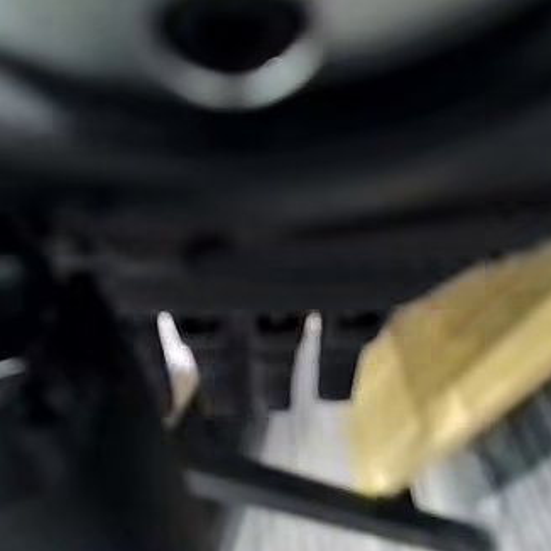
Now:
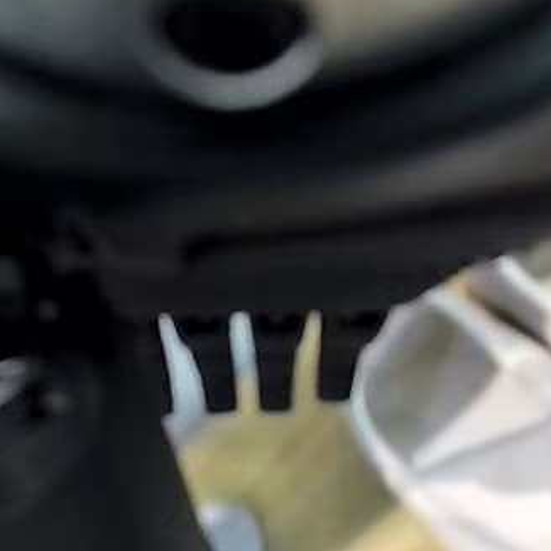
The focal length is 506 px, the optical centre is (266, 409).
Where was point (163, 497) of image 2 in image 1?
on the gripper
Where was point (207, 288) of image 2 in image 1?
on the gripper
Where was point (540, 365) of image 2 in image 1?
out of view
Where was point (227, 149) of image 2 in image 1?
on the gripper
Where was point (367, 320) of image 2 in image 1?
on the gripper
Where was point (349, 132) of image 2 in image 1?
on the gripper
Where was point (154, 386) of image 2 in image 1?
on the gripper
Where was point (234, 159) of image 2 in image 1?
on the gripper
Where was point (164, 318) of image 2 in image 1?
on the gripper
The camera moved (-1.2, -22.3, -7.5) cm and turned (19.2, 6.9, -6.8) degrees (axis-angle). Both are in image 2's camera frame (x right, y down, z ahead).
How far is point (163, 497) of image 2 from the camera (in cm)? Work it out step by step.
Same point in image 1: it moves with the camera, so can't triangulate
Depth ≈ 6.9 cm
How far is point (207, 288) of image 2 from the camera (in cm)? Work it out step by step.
Same point in image 1: it moves with the camera, so can't triangulate
Depth ≈ 6.1 cm
